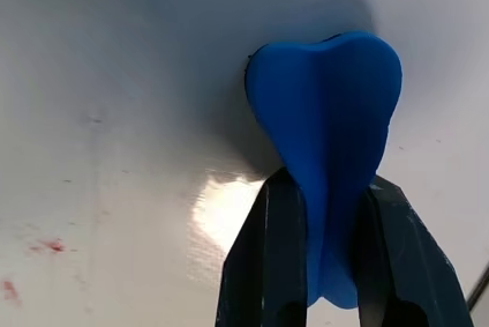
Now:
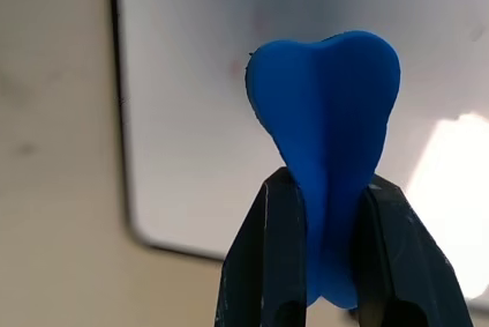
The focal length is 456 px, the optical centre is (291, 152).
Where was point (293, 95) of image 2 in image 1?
moved
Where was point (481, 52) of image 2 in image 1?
hidden
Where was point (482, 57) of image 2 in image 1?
hidden
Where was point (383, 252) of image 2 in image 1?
on the gripper
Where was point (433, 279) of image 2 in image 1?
on the gripper
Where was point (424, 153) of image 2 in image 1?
out of view
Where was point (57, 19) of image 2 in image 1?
out of view
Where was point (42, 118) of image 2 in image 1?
out of view
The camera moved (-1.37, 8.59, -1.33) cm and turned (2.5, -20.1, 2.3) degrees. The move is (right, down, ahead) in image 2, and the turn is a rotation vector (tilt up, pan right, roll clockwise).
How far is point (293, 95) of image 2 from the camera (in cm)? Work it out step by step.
Same point in image 1: it moved, so can't triangulate
Depth ≈ 10.1 cm
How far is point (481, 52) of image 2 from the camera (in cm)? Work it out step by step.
Same point in image 1: hidden, so can't triangulate
Depth ≈ 15.5 cm
